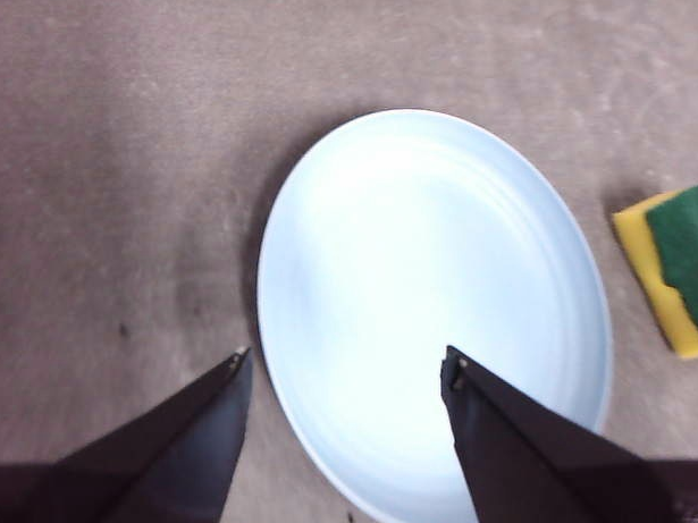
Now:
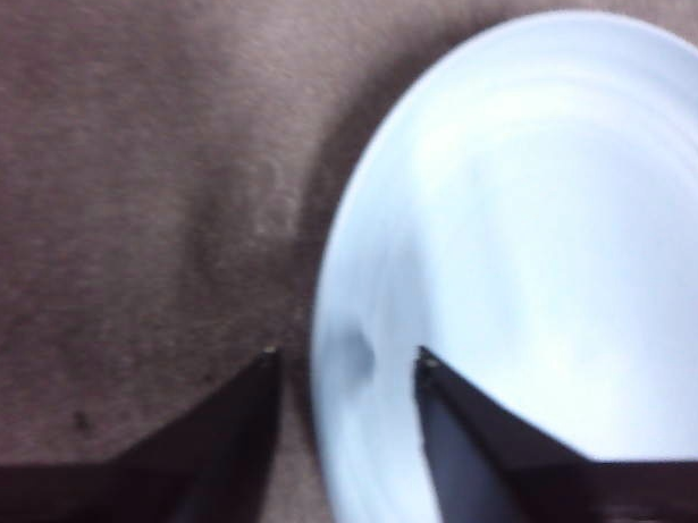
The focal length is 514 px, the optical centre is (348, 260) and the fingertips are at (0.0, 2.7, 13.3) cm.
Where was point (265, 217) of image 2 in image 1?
[230, 220]
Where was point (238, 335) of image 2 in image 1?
[214, 285]
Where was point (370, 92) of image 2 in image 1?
[292, 152]
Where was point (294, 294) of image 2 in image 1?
[248, 264]
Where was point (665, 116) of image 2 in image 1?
[478, 173]
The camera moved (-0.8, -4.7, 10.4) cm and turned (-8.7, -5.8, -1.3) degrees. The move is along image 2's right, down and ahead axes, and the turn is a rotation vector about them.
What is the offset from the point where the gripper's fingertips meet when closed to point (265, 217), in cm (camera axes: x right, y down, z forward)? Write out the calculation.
In image 1: (230, 220)
Lens distortion: small
Without the rotation = (230, 220) rotated by (8.7, 5.8, 1.3) degrees = (283, 139)
Parallax in y = 139 - 217 = -78 px
Pixels from centre = 139 - 260 = -121 px
Depth = (focal length * move down - pixels from centre * move ahead) / parallax = (514 * (-4.7) - (-121) * 10.4) / (-78) = (-2415.8 - (-1258.4)) / (-78) = -1157.4 / (-78) = 14.8 cm
Right of the camera = (x - centre x) * depth / focal length = (265 - 348) * 14.8 / 514 = -2.4 cm
Down from the camera = (y - centre y) * depth / focal length = (217 - 260) * 14.8 / 514 = -1.2 cm
From the fingertips = (right, down, depth) - fingertips = (-2.4, -1.2, 14.8) - (0.0, 2.7, 13.3) = (-2.4, -3.9, 1.5) cm
Between the fingers? no
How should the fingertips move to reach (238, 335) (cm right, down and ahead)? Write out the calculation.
In image 1: (214, 285)
Lens distortion: small
Without the rotation = (214, 285) rotated by (8.7, 5.8, 1.3) degrees = (268, 205)
Parallax in y = 205 - 335 = -130 px
Pixels from centre = 205 - 260 = -55 px
Depth = (focal length * move down - pixels from centre * move ahead) / parallax = (514 * (-4.7) - (-55) * 10.4) / (-130) = (-2415.8 - (-572)) / (-130) = -1843.8 / (-130) = 14.2 cm
Right of the camera = (x - centre x) * depth / focal length = (238 - 348) * 14.2 / 514 = -3.0 cm
Down from the camera = (y - centre y) * depth / focal length = (335 - 260) * 14.2 / 514 = 2.1 cm
From the fingertips = (right, down, depth) - fingertips = (-3.0, 2.1, 14.2) - (0.0, 2.7, 13.3) = (-3.0, -0.6, 0.9) cm
Between the fingers? maybe
